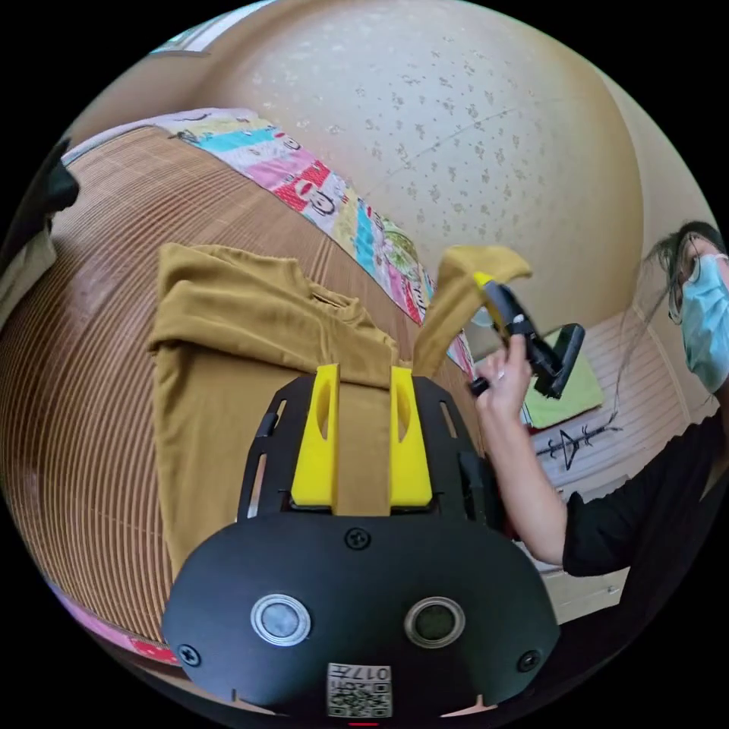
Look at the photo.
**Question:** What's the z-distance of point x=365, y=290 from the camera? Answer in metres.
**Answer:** Approximately 0.582 metres

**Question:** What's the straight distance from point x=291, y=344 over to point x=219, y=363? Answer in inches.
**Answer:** Approximately 4.2 inches

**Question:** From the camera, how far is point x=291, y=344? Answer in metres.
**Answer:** Approximately 0.290 metres

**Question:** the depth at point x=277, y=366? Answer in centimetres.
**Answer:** Approximately 26.9 centimetres

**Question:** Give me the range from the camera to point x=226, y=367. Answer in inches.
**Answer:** Approximately 8.5 inches

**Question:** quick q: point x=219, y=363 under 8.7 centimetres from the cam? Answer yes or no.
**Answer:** No

